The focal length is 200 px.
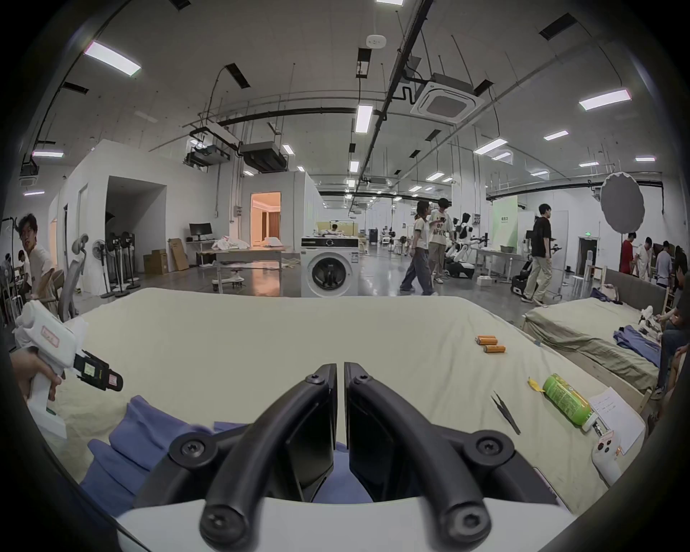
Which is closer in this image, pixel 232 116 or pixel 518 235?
pixel 518 235

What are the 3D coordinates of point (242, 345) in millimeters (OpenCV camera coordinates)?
(-297, 199, 525)

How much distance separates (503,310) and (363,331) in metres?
2.74

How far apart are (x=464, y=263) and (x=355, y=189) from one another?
5485 mm

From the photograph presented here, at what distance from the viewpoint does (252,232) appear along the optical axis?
6830 millimetres

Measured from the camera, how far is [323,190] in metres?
8.49

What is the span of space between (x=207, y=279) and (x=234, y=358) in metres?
4.14

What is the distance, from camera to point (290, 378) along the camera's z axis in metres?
0.41

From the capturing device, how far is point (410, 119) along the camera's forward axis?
5585 mm

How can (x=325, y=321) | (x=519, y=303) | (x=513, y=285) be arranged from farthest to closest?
(x=513, y=285), (x=519, y=303), (x=325, y=321)

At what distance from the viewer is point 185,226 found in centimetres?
464.4

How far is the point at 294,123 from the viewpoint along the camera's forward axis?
19.958 ft

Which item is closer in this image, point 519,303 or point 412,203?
point 519,303

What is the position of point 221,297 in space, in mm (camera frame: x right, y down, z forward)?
(-636, 107, 923)

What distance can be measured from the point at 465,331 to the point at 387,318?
297mm

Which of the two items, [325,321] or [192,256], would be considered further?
[192,256]

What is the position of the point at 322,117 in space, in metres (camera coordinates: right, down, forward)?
(-0.800, -5.650, 5.806)

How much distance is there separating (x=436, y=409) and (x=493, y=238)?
5.83 meters

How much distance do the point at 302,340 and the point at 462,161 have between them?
306.05 inches

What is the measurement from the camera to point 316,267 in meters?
2.09

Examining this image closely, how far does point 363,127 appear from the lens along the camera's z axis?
3.86 metres

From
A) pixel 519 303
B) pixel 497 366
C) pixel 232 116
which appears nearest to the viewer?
pixel 497 366

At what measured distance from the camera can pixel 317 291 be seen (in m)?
2.10
